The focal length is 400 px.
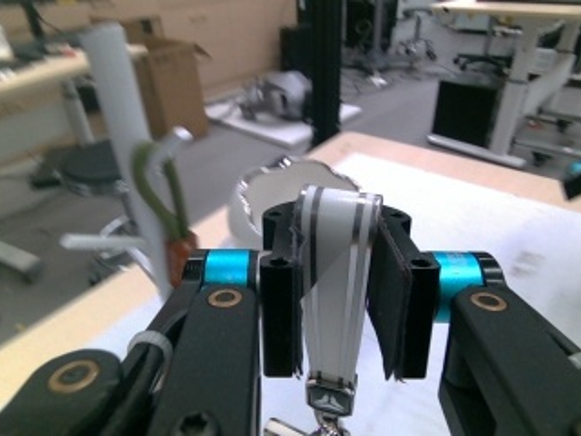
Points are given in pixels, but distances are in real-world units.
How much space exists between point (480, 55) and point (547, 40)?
24.49 inches

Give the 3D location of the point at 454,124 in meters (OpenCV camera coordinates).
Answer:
(0.842, -0.479, 2.005)

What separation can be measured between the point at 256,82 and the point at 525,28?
1542mm

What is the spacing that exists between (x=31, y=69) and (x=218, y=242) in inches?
45.98

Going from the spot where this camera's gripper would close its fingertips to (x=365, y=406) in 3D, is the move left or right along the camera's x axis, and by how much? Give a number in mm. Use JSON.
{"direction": "right", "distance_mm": 46}

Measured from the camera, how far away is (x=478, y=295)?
71mm

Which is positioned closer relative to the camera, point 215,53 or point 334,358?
point 334,358

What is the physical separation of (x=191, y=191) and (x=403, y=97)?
1.757 m

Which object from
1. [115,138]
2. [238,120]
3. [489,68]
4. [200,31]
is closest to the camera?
[115,138]

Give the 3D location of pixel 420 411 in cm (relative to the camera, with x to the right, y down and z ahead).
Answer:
(9.6, 14.4, 29.0)

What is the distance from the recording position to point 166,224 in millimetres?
236

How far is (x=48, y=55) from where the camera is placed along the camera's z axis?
1.390 meters

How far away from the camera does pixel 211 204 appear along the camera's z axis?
1722 mm

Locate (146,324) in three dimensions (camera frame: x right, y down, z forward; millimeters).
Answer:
(-136, 100, 372)

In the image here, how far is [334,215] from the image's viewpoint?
9.5 cm

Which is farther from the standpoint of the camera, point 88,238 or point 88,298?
point 88,298

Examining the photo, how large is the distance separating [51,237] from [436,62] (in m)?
3.326

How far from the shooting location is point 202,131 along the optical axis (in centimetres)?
234.4

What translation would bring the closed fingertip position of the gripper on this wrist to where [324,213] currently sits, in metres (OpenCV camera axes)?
(-0.003, -0.009, -0.018)

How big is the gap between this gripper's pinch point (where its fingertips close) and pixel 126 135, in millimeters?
146

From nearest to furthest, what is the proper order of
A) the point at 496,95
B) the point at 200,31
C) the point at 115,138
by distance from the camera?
1. the point at 115,138
2. the point at 496,95
3. the point at 200,31

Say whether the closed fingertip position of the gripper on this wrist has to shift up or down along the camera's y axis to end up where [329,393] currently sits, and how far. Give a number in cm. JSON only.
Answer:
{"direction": "down", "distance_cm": 4.6}

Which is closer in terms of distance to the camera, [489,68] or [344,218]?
[344,218]

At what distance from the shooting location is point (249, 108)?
2412 millimetres

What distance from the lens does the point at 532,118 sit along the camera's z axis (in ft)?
7.452

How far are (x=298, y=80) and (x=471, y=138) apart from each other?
1.013m

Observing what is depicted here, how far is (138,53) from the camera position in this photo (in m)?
1.450
